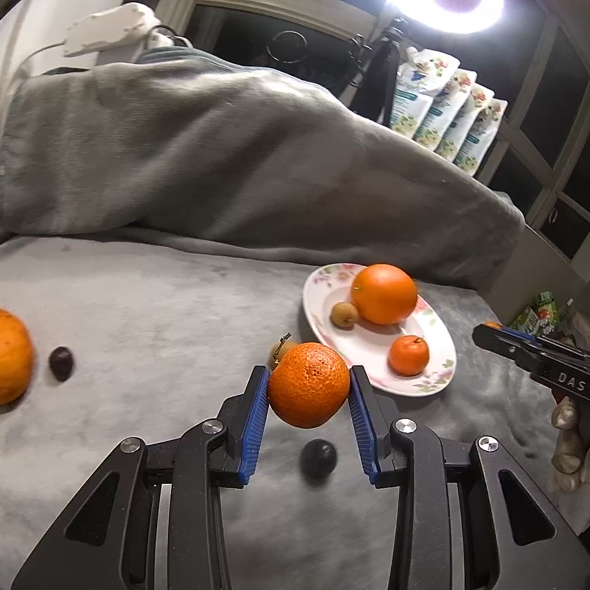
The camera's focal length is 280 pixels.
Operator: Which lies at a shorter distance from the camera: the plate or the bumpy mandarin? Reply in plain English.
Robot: Pretty sure it's the bumpy mandarin.
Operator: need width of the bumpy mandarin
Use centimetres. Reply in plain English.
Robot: Around 2.9 centimeters, I'd say.
